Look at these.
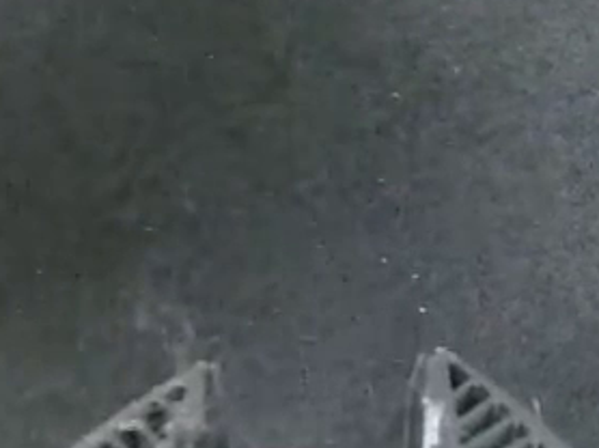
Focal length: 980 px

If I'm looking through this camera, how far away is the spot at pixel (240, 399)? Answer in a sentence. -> The z-distance from the camera to the spot at pixel (240, 399) is 0.177 m.
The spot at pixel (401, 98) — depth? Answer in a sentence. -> The distance from the camera to the spot at pixel (401, 98) is 0.201 m.
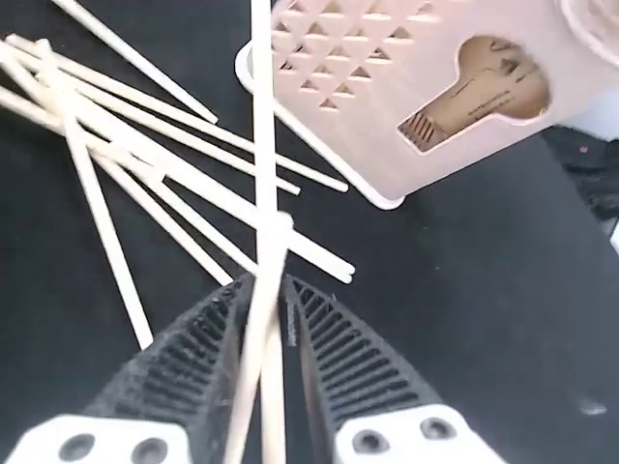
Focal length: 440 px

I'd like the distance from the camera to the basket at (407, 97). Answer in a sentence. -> The basket at (407, 97) lies at roughly 0.229 m from the camera.
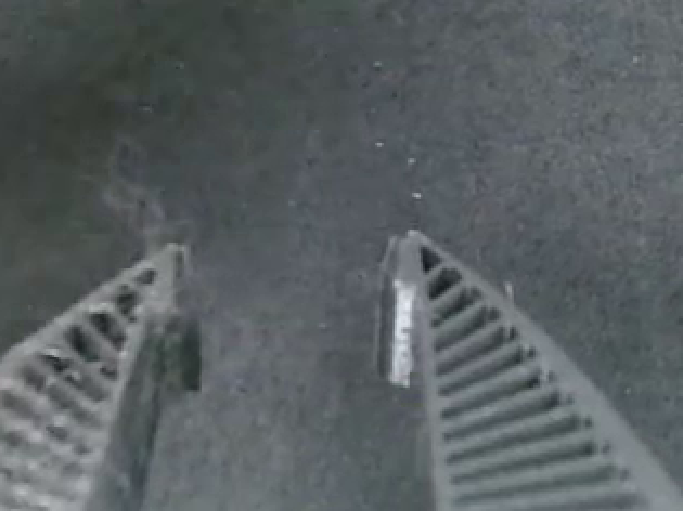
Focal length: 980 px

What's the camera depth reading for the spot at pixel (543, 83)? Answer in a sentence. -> From the lens, the spot at pixel (543, 83) is about 0.191 m away.
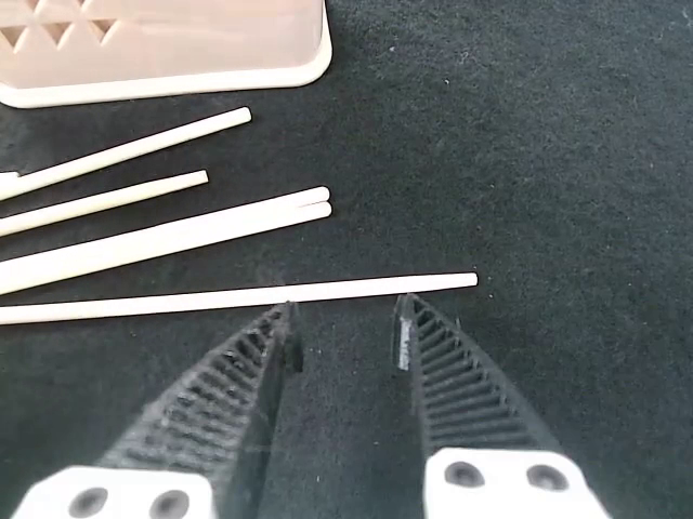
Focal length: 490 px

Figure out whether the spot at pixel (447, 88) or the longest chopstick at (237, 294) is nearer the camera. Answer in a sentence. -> Weighing the longest chopstick at (237, 294) against the spot at pixel (447, 88) for camera distance, the nearer is the longest chopstick at (237, 294).
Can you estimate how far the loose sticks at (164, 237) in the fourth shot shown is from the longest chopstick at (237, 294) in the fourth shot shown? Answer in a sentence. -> Measured point to point, the longest chopstick at (237, 294) in the fourth shot shown and the loose sticks at (164, 237) in the fourth shot shown are 0.036 m apart.
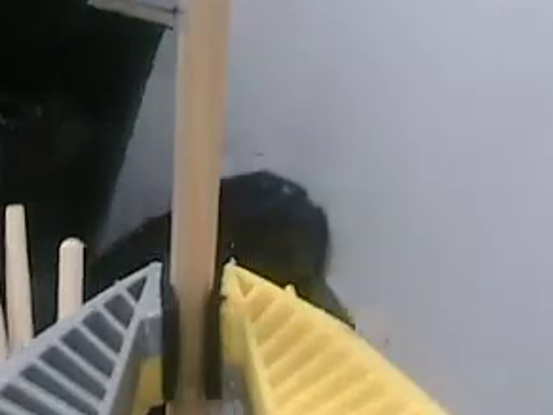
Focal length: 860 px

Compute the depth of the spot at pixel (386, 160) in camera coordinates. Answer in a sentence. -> The z-distance from the camera to the spot at pixel (386, 160) is 1.073 m.
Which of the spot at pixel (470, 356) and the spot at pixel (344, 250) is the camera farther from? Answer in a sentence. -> Between the spot at pixel (470, 356) and the spot at pixel (344, 250), the object deeper in the scene is the spot at pixel (344, 250).
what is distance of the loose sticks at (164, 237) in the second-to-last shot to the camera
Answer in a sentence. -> The z-distance from the camera to the loose sticks at (164, 237) in the second-to-last shot is 0.185 m.
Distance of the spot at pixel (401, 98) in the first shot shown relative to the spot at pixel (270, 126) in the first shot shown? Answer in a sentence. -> The vector from the spot at pixel (270, 126) in the first shot shown to the spot at pixel (401, 98) in the first shot shown has a length of 0.027 m.
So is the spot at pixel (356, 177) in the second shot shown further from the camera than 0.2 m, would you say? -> yes
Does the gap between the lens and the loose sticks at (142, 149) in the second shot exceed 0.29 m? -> no
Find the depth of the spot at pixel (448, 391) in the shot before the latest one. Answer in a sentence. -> Seen from the camera, the spot at pixel (448, 391) in the shot before the latest one lies at a depth of 0.107 m.
